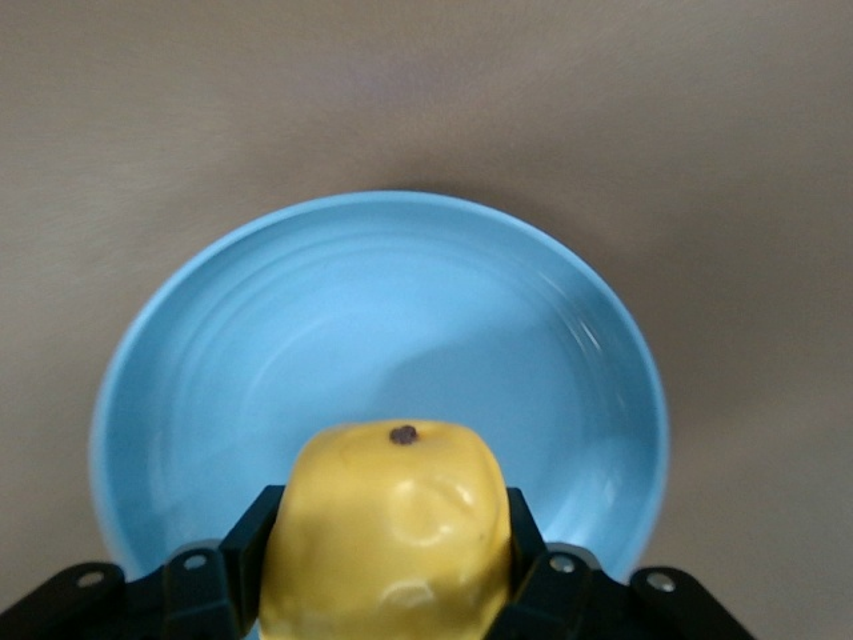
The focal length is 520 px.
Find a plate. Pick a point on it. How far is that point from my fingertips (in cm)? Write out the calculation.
Where the fingertips would meet: at (395, 509), depth ≈ 16.4 cm
Plate: at (351, 307), depth ≈ 18.9 cm
Ahead = object depth - fingertip depth = 18.9 - 16.4 = 2.5 cm
Right of the fingertips ≈ -1.8 cm
Down from the fingertips ≈ -6.5 cm
Distance = √(ahead² + right² + down²) = √(2.5² + (-1.8)² + (-6.5)²) = 7.2 cm
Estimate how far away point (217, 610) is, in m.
0.09
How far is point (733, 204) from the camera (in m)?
0.20
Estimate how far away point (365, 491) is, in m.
0.12
